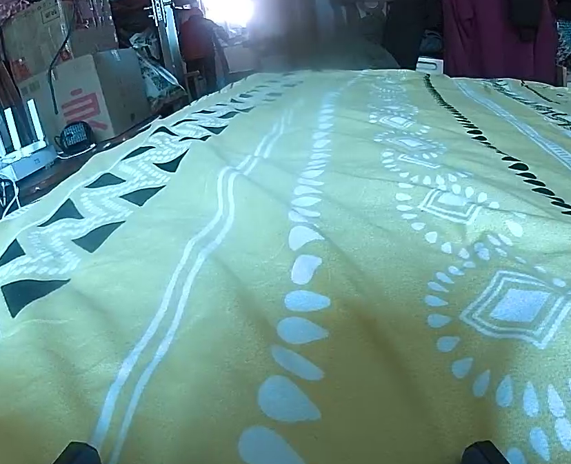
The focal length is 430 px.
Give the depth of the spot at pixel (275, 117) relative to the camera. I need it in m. It's roughly 0.551m from the lens.
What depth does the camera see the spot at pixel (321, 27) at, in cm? Somewhere near 186.9cm.
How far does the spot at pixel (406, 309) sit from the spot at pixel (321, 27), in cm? Looks like 200.3cm.
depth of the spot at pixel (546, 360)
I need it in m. That's 0.112m.
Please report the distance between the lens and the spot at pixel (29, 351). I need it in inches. Its depth is about 5.2in.
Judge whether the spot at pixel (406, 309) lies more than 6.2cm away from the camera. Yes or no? yes
